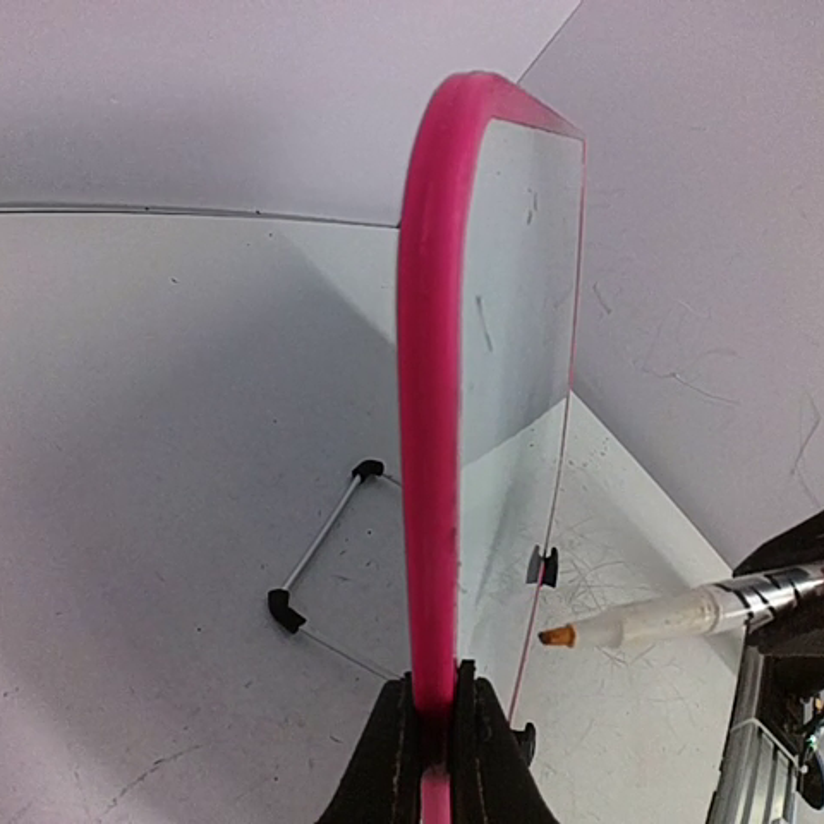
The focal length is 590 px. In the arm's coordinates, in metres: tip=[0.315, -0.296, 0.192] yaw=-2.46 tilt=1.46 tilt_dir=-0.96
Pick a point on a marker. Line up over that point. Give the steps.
Marker: at (749, 601)
Where the gripper would land: below the image
Error right in the image ≈ 0.043 m
Error up in the image ≈ 0.010 m
Image right, in the arm's axes = (cos(yaw), sin(yaw)) = (cos(-2.46), sin(-2.46)) = (-0.777, -0.630)
Image up, in the arm's axes = (-sin(yaw), cos(yaw)) = (0.630, -0.777)
Move = error right × image right + error up × image up = 0.043 × (-0.777, -0.630) + 0.010 × (0.630, -0.777) = (-0.027, -0.035) m
Target = tip + move = (0.315, -0.296) + (-0.027, -0.035) = (0.288, -0.331) m
Distance to move = √((-0.027)² + (-0.035)²) = 0.044 m
Already lined up (within 0.02 m)? 0.044 ≥ 0.02, so no
